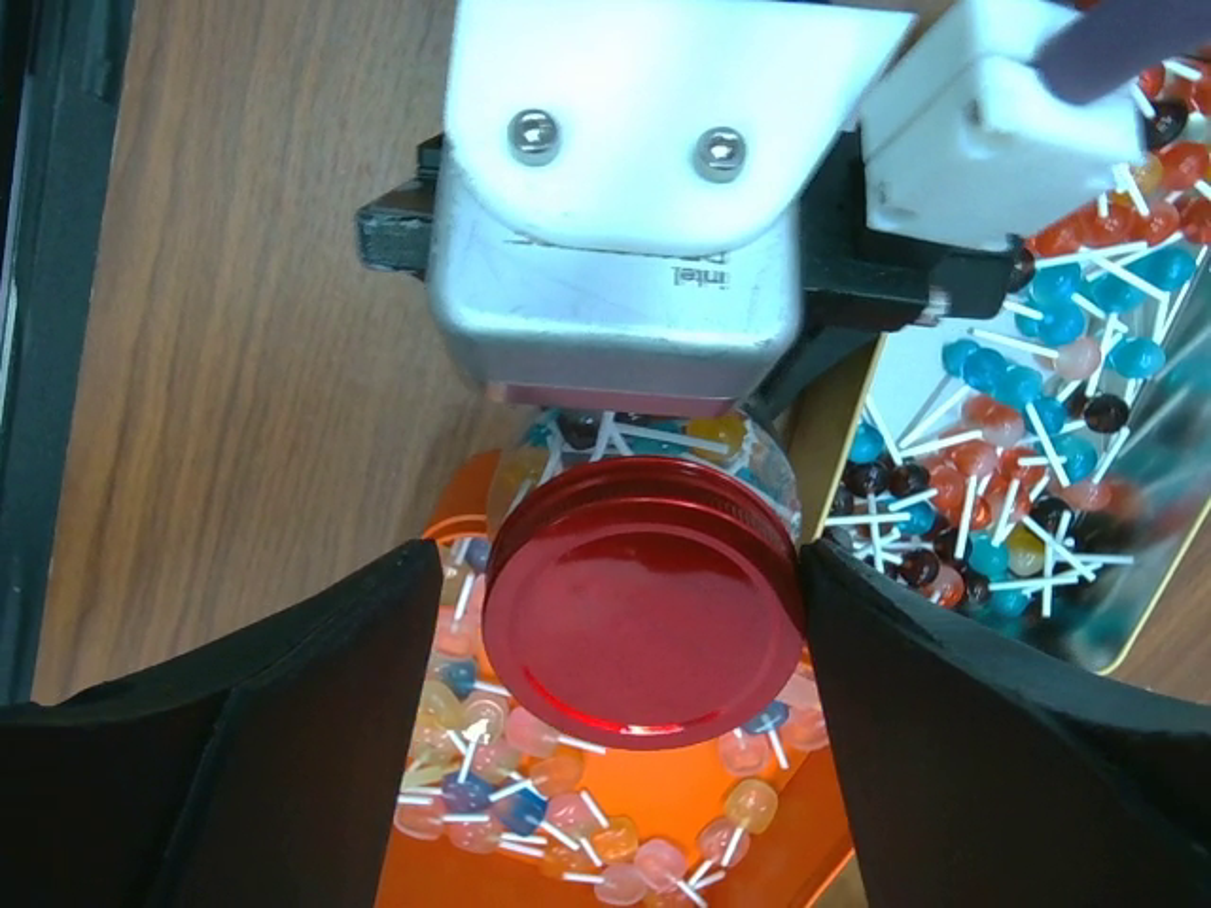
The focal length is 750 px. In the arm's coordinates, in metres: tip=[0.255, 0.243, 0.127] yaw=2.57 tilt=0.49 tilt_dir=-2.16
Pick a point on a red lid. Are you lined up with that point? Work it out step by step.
Red lid: at (646, 604)
Spot straight below the gripper: (613, 555)
Error right in the picture ≈ 0.006 m
Error up in the picture ≈ 0.002 m
Picture right, in the arm's axes = (cos(yaw), sin(yaw)) = (cos(2.57), sin(2.57)) = (-0.841, 0.541)
Picture up, in the arm's axes = (-sin(yaw), cos(yaw)) = (-0.541, -0.841)
Move = error right × picture right + error up × picture up = 0.006 × (-0.841, 0.541) + 0.002 × (-0.541, -0.841) = (-0.006, 0.002) m
Target = tip + move = (0.255, 0.243) + (-0.006, 0.002) = (0.249, 0.245) m
Length of the move = √((-0.006)² + 0.002²) = 0.006 m
Lined up (within 0.02 m)? 0.006 < 0.02, so yes
